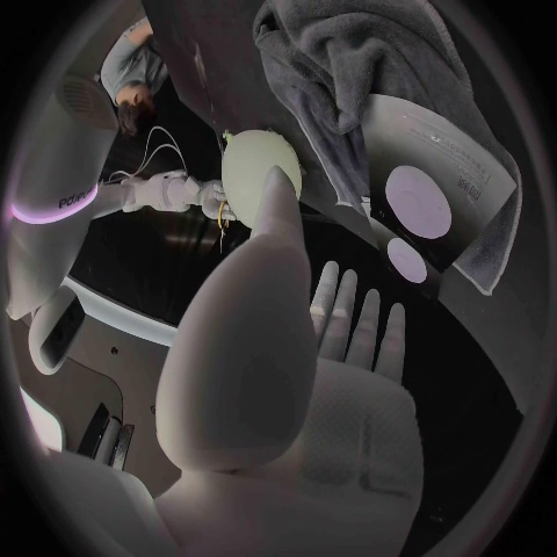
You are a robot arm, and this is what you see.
For the spot at (390,125) versus the spot at (398,212), the deeper object is the spot at (398,212).
Ranking the spot at (384,129) and the spot at (327,200) by depth, the farther comes out as the spot at (327,200).
Of the spot at (261,136) and the spot at (373,124), the one nearer the lens is the spot at (373,124).
From the lens, the spot at (368,129) is about 12 centimeters away.
Taking depth into account, the spot at (261,136) and the spot at (368,129) are 20 centimeters apart.
